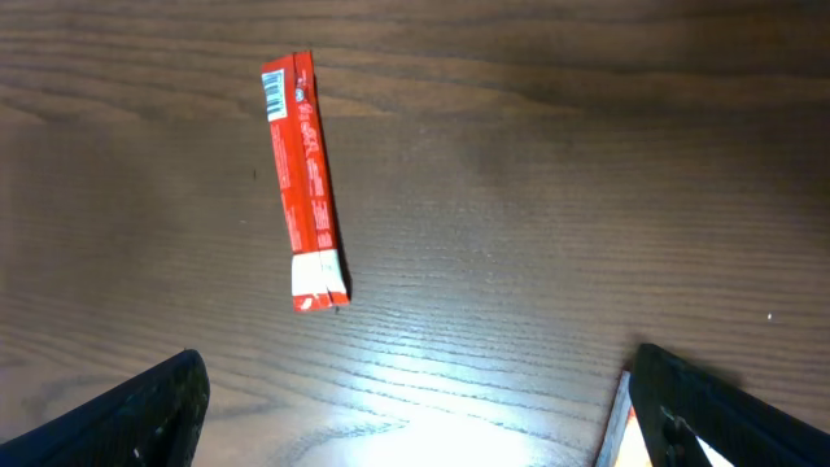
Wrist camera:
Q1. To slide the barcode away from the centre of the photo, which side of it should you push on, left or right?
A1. right

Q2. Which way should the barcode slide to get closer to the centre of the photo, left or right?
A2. right

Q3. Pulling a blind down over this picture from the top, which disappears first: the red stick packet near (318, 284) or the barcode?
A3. the barcode

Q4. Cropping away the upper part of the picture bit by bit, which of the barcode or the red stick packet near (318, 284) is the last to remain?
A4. the red stick packet

